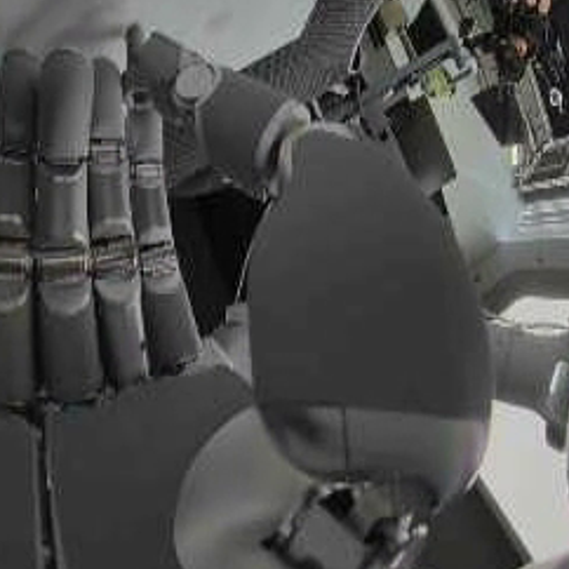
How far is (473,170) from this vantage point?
10.999ft

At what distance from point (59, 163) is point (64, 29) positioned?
45 millimetres

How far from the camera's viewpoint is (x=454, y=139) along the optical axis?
3.32 m

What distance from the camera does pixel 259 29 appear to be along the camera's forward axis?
0.18m

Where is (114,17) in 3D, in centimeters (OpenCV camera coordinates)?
(-6.0, -7.7, 8.5)

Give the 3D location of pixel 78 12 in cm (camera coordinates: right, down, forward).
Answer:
(-6.6, -7.0, 7.2)

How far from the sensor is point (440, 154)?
1.27 m

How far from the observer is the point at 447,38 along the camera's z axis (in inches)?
42.49

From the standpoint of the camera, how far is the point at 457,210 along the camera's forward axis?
3675 mm

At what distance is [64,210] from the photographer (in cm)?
7.1

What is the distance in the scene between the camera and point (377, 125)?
1.23m

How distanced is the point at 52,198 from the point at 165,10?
3.20 inches

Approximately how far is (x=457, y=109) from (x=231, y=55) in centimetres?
382.1

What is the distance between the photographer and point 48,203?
0.223 ft

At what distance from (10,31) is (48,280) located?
0.07m

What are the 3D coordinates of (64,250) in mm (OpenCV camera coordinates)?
(-58, -5, 71)
